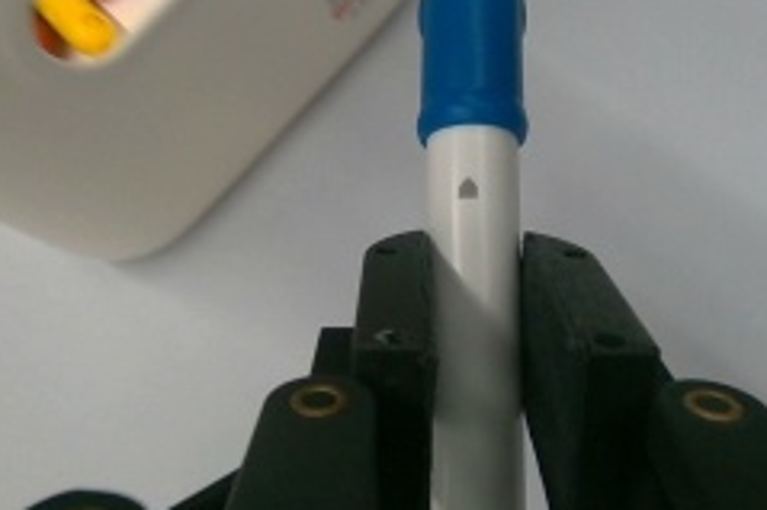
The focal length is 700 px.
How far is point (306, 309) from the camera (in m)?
0.22
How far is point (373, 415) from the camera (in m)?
0.07
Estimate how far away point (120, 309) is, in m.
0.23
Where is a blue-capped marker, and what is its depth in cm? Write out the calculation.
Location: (473, 20)
Edges: (422, 11), (521, 11)
Apparent size = 521 - 422 = 99 px
Real size ≈ 1.6 cm
Depth = focal length * real size / apparent size = 700 * 1.6 / 99 = 11.3 cm
